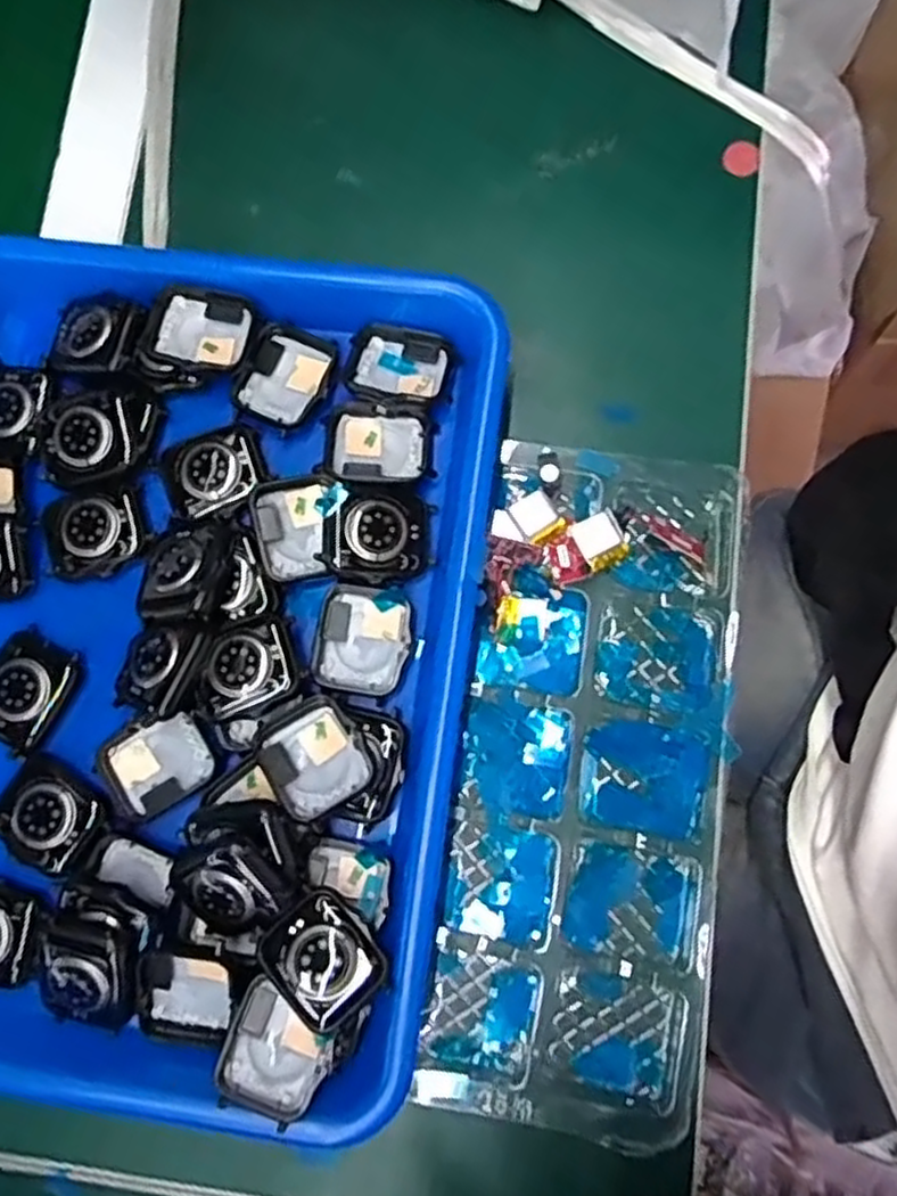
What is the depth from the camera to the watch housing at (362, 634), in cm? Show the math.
Opposite edges: (362, 587), (362, 695)
Actual span across the line of sight ≈ 4.3 cm
Span in the image = 695 − 587 = 108 px
Focal length ≈ 840 px
Depth = focal length × actual span ÷ span in the image = 840 × 4.3 ÷ 108 = 33.4 cm
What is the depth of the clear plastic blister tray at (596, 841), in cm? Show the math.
Opposite edges: (644, 459), (549, 1129)
Actual span across the line of sight ≈ 27.0 cm
Span in the image = √((644 − 549)² + (1129 − 459)²) = 677 px
Depth = focal length × actual span ÷ span in the image = 840 × 27.0 ÷ 677 = 33.5 cm
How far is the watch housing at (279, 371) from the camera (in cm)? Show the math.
Opposite edges: (306, 333), (267, 423)
Actual span across the line of sight ≈ 4.1 cm
Span in the image = √((306 − 267)² + (423 − 333)²) = 98 px
Depth = focal length × actual span ÷ span in the image = 840 × 4.1 ÷ 98 = 35.1 cm
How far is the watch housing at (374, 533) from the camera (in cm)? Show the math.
Opposite edges: (323, 533), (429, 533)
Actual span across the line of sight ≈ 4.2 cm
Span in the image = 429 − 323 = 106 px
Depth = focal length × actual span ÷ span in the image = 840 × 4.2 ÷ 106 = 33.3 cm
